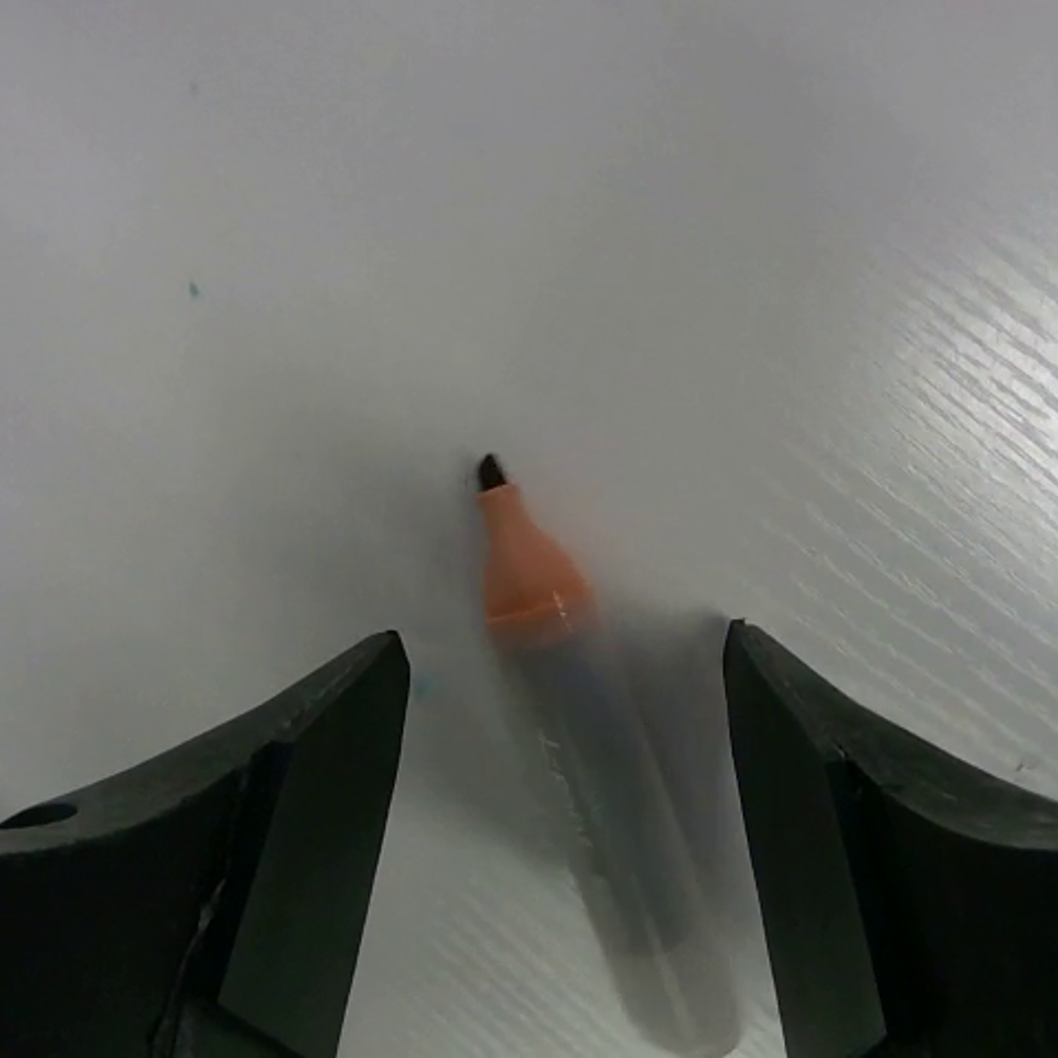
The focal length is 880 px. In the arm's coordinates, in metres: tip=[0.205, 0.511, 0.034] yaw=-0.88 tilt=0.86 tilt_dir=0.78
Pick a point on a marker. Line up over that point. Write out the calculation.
Marker: pixel (631, 865)
Where the gripper would land: (566, 645)
Offset right in the image: about 0.012 m
Offset up in the image: about -0.039 m
Image right, in the arm's axes = (cos(yaw), sin(yaw)) = (cos(-0.88), sin(-0.88)) = (0.637, -0.771)
Image up, in the arm's axes = (-sin(yaw), cos(yaw)) = (0.771, 0.637)
Move = offset right * image right + offset up * image up = 0.012 * (0.637, -0.771) + (-0.039) * (0.771, 0.637) = (-0.022, -0.034) m
Goal = tip + move = (0.205, 0.511) + (-0.022, -0.034) = (0.183, 0.477) m
Distance to move = sqrt((-0.022)^2 + (-0.034)^2) = 0.040 m
Lined up before the move (within 0.02 m)? 0.040 >= 0.02, so no
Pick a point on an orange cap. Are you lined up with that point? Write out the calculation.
Orange cap: pixel (538, 596)
Where the gripper would land: (566, 645)
Offset right in the image: about -0.004 m
Offset up in the image: about 0.009 m
Image right, in the arm's axes = (cos(yaw), sin(yaw)) = (cos(-0.88), sin(-0.88)) = (0.637, -0.771)
Image up, in the arm's axes = (-sin(yaw), cos(yaw)) = (0.771, 0.637)
Move = offset right * image right + offset up * image up = -0.004 * (0.637, -0.771) + 0.009 * (0.771, 0.637) = (0.004, 0.009) m
Goal = tip + move = (0.205, 0.511) + (0.004, 0.009) = (0.209, 0.520) m
Distance to move = sqrt(0.004^2 + 0.009^2) = 0.010 m
Lined up (within 0.02 m)? 0.010 < 0.02, so yes
